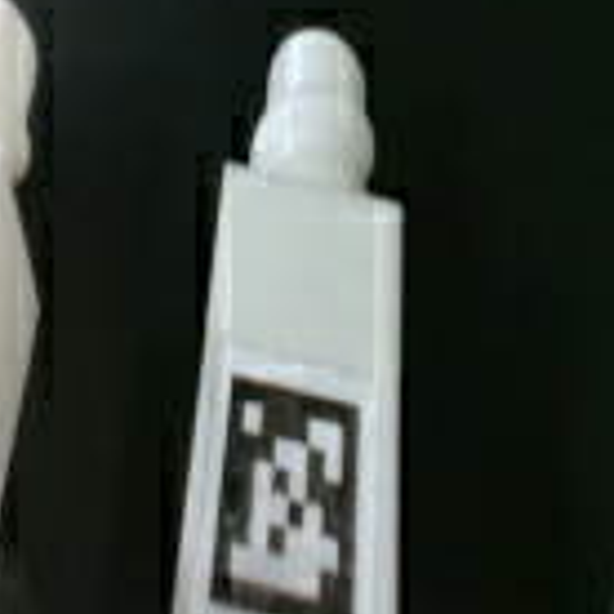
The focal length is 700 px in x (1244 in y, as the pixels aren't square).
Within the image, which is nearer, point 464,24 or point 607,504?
point 607,504

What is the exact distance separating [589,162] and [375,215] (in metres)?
0.073

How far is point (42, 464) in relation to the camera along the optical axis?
12.9 cm

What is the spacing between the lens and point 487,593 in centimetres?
13.2

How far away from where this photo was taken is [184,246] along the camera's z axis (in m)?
0.147

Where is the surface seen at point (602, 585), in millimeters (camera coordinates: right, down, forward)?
(55, 29, 135)

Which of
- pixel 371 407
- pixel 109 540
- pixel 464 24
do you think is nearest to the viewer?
pixel 371 407

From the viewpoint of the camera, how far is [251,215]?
0.114m

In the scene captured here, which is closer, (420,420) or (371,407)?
(371,407)

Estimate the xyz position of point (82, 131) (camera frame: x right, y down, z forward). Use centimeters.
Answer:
(-5.0, -2.2, 15.3)

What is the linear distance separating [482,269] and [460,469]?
2.8cm

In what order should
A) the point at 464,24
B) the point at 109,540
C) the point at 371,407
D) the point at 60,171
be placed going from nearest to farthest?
the point at 371,407 → the point at 109,540 → the point at 60,171 → the point at 464,24

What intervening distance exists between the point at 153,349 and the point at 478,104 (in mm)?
83

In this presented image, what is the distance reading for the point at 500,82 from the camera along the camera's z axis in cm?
17.1

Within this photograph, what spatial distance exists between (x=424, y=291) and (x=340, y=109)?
3.5 cm

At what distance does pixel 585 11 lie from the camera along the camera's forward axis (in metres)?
0.181

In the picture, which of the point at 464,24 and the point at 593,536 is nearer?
the point at 593,536

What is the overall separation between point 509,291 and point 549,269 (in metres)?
0.010

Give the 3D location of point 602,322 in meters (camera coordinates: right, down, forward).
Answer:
(0.063, 0.002, 0.153)

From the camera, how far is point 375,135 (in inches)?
6.35

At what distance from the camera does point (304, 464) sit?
10.2cm

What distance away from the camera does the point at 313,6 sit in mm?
172

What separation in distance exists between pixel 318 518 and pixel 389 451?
0.041ft
